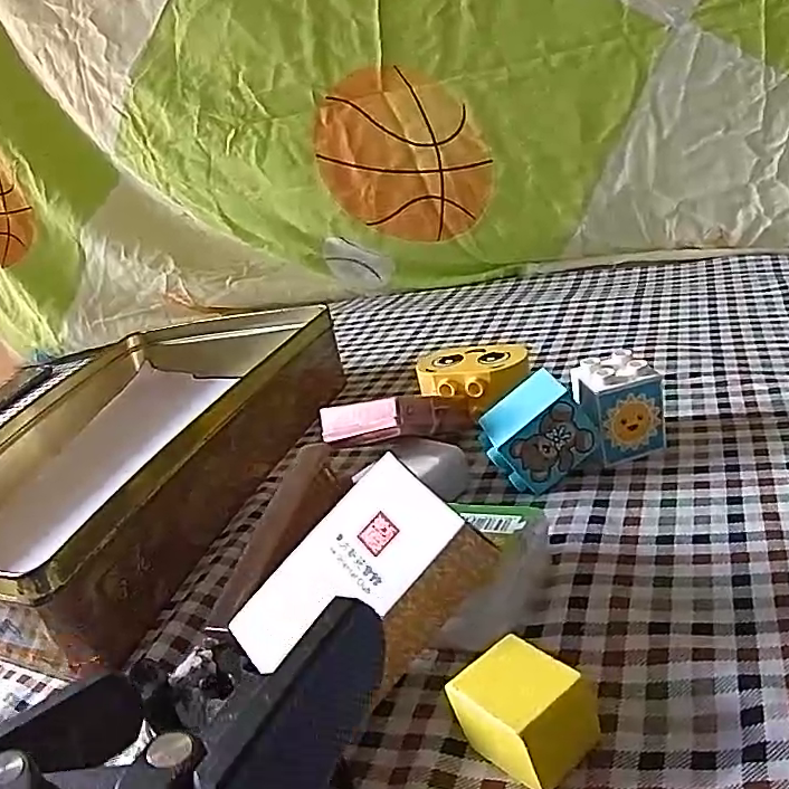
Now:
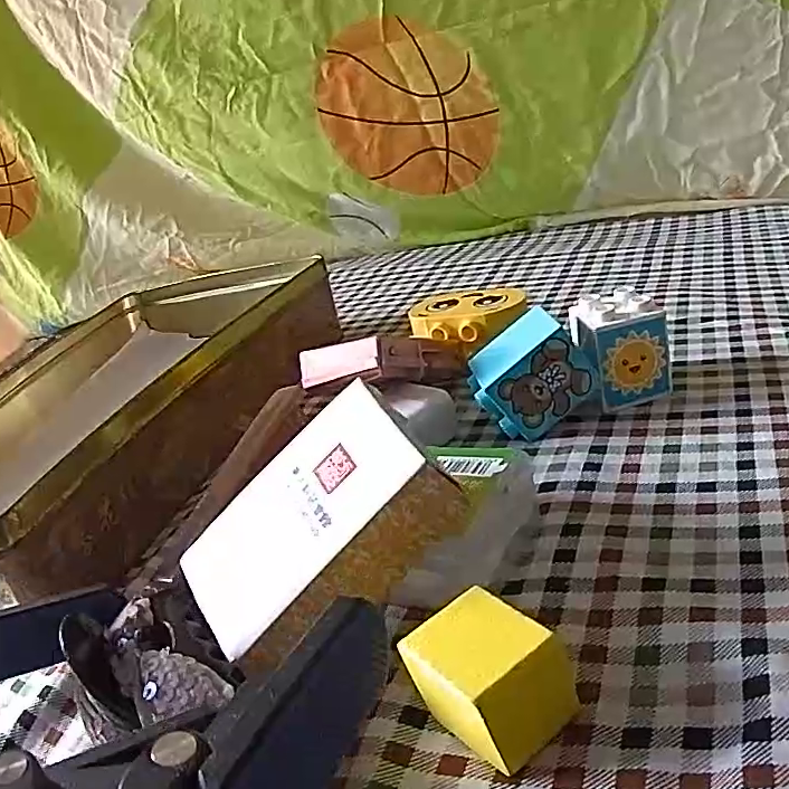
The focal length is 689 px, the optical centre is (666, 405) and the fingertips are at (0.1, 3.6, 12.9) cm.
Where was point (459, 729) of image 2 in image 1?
[499, 757]
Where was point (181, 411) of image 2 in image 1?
[203, 462]
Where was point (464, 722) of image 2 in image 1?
[506, 752]
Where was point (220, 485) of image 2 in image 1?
[259, 541]
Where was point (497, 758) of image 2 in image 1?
[535, 781]
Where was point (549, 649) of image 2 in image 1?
[579, 687]
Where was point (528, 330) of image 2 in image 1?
[535, 393]
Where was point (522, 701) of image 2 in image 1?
[556, 732]
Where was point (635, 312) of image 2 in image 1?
[633, 376]
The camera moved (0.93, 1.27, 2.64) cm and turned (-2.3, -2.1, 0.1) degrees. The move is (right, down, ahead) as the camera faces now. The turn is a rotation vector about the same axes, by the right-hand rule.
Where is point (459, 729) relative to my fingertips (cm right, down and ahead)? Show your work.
In image 1: (499, 757)
Lens distortion: noticeable, but triangulation still works here
Corrected for the turn = (499, 757) rotated by (2.3, 2.1, -0.1) degrees = (529, 720)
Parallax in x = 529 - 459 = 70 px
Pixels from centre = 529 - 666 = -137 px
Depth = (focal length × move right - pixels from centre × move ahead) / parallax = (689 × 0.93 - (-137) × 2.64) / 70 = (640.77 - (-361.68)) / 70 = 1002.45 / 70 = 14.3 cm
Right of the camera ≈ -4.8 cm
Down from the camera ≈ 7.6 cm
From the fingertips = (right, down, depth) - fingertips = (-4.8, 7.6, 14.3) - (0.1, 3.6, 12.9) = (-4.9, 4.0, 1.4) cm
Would closing now pinch that exact spot? no
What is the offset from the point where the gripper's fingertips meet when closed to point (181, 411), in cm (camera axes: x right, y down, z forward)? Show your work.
In image 1: (203, 462)
Lens distortion: too large to triangulate
Depth by eye ≈ 24.5 cm
Right of the camera ≈ -21.0 cm
Down from the camera ≈ 0.3 cm
From the fingertips = (right, down, depth) - fingertips = (-21.0, 0.3, 24.5) - (0.1, 3.6, 12.9) = (-21.1, -3.3, 11.6) cm
Would closing now pinch that exact spot? no
